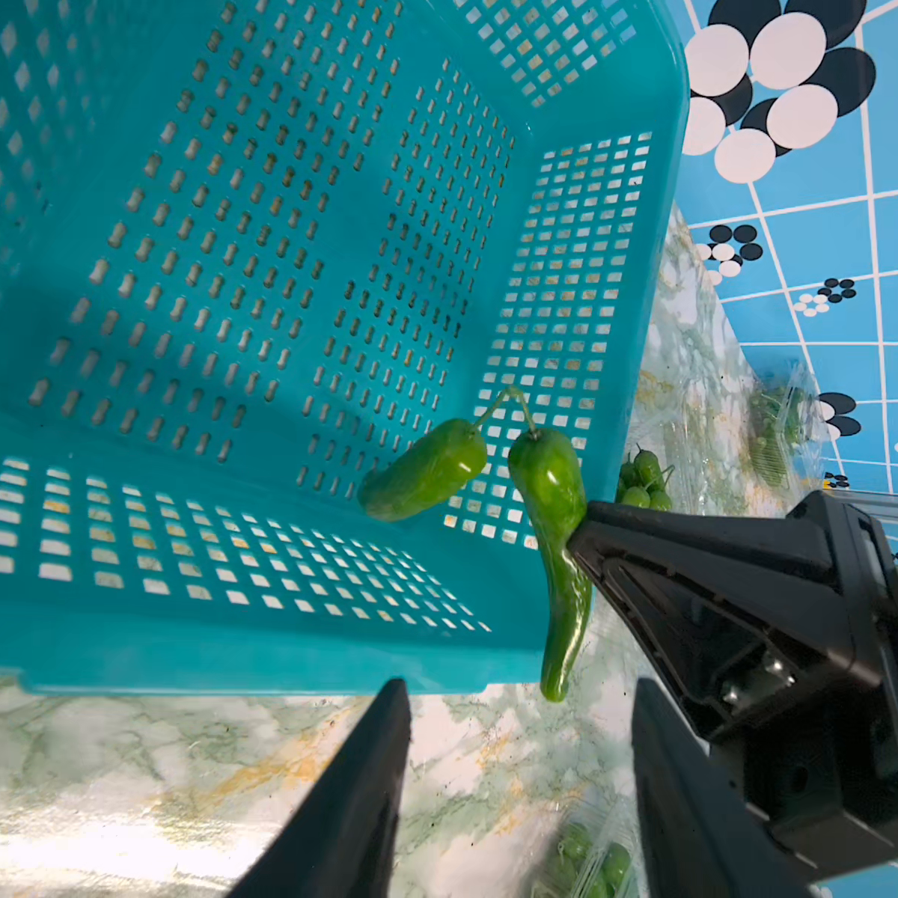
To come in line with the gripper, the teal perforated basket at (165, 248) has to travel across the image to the right.
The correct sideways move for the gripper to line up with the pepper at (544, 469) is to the right.
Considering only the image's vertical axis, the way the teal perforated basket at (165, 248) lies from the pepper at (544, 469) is up.
